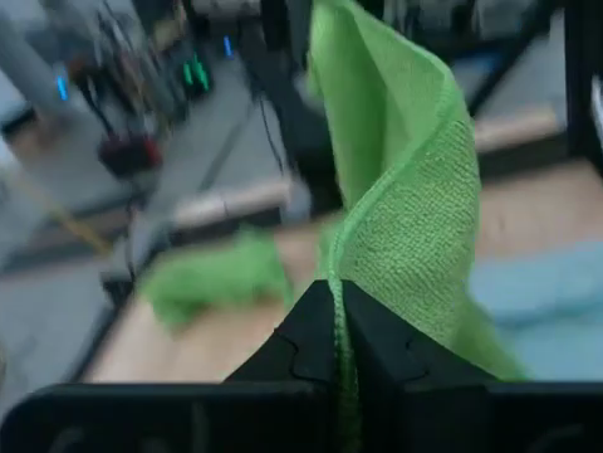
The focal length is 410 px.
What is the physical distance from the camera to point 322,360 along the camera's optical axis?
0.06m

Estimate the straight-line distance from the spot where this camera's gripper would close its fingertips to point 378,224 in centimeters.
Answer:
2.6

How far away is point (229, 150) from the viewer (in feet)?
11.32

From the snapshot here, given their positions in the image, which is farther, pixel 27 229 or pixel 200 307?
pixel 27 229

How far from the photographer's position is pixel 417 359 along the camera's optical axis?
0.06 meters

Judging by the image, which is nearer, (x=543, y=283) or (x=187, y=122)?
(x=543, y=283)

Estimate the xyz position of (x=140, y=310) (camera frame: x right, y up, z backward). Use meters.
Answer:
(-0.276, -0.143, -0.687)

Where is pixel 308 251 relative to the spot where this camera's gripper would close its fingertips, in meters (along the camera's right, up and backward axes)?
(0.002, -0.018, -0.520)

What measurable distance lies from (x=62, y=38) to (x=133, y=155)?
4.572 feet

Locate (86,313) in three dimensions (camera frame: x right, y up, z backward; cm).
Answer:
(-127.3, -51.7, -236.7)

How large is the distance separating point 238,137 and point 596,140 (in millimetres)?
3298

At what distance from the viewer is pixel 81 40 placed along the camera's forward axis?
3862 mm

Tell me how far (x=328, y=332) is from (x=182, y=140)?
4.35 metres

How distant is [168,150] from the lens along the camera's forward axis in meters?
4.08

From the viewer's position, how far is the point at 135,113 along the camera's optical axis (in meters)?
4.14

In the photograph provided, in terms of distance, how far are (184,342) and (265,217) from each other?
26.7cm

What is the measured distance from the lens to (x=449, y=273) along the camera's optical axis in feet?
0.41

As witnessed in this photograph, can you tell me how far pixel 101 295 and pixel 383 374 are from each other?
9.006 ft

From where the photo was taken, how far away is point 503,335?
0.40 meters

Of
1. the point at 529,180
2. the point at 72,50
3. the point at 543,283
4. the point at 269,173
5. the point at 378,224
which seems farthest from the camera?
the point at 72,50

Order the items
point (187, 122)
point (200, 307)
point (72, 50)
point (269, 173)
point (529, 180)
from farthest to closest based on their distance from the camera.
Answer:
point (187, 122)
point (72, 50)
point (269, 173)
point (200, 307)
point (529, 180)

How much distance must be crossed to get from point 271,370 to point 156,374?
1.833ft

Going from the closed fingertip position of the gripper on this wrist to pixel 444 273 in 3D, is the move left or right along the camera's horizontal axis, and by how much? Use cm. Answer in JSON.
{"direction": "right", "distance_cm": 3.4}

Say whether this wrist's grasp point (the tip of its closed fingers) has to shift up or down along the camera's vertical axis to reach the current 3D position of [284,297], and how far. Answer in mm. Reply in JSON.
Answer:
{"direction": "down", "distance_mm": 79}

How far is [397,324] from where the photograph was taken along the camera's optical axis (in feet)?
0.25

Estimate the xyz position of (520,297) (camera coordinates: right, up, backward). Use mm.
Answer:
(219, -71, -405)

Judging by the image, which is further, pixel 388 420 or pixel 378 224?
pixel 378 224
